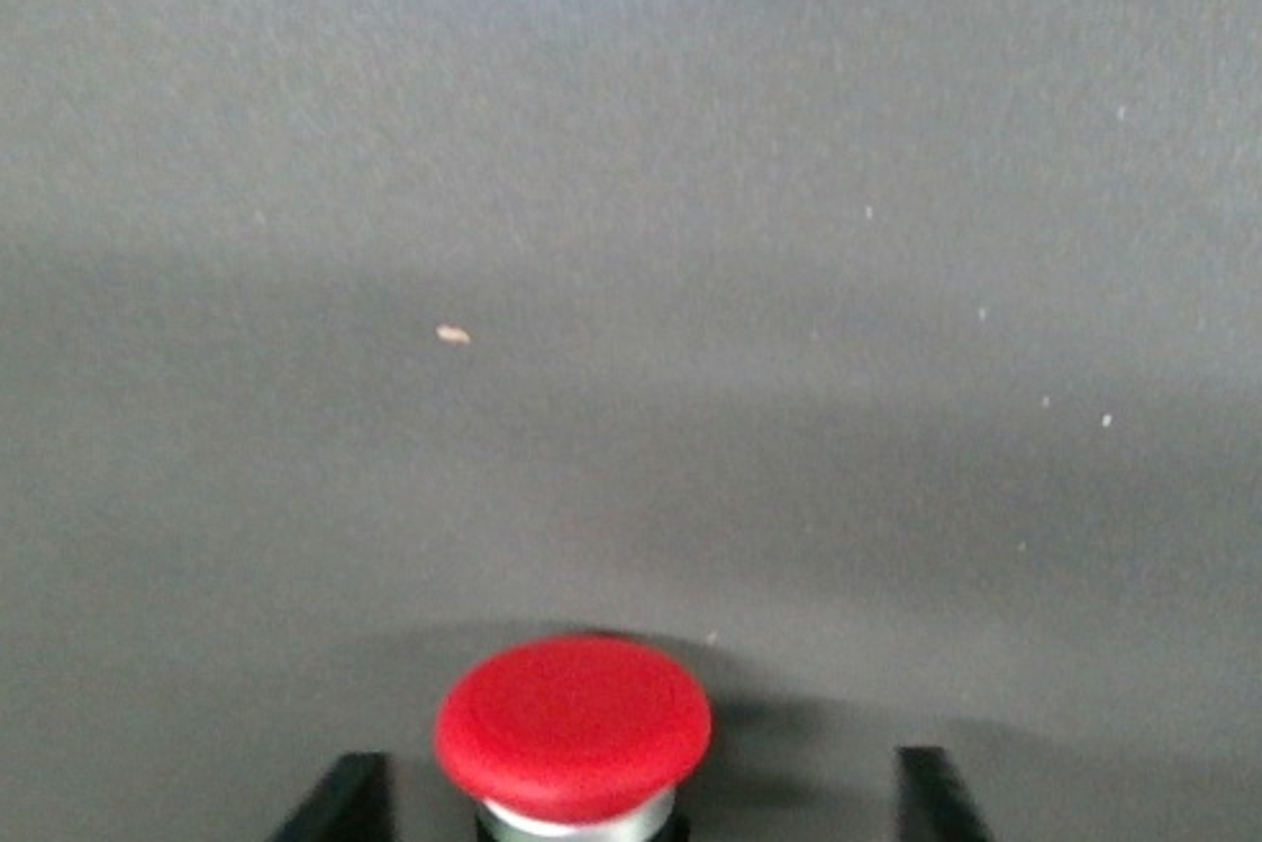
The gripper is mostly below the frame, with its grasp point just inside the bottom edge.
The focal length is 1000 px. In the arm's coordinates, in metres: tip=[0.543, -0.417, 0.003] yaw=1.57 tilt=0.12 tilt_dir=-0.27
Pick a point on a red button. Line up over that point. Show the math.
Red button: at (573, 812)
Spot straight below the gripper: (648, 826)
Error right in the image ≈ -0.007 m
Error up in the image ≈ 0.021 m
Image right, in the arm's axes = (cos(yaw), sin(yaw)) = (cos(1.57), sin(1.57)) = (0.001, 1.000)
Image up, in the arm's axes = (-sin(yaw), cos(yaw)) = (-1.000, 0.001)
Move = error right × image right + error up × image up = -0.007 × (0.001, 1.000) + 0.021 × (-1.000, 0.001) = (-0.021, -0.007) m
Goal = tip + move = (0.543, -0.417) + (-0.021, -0.007) = (0.522, -0.424) m
Distance to move = √((-0.021)² + (-0.007)²) = 0.022 m
Lined up to begin with (within 0.02 m)? 0.022 ≥ 0.02, so no
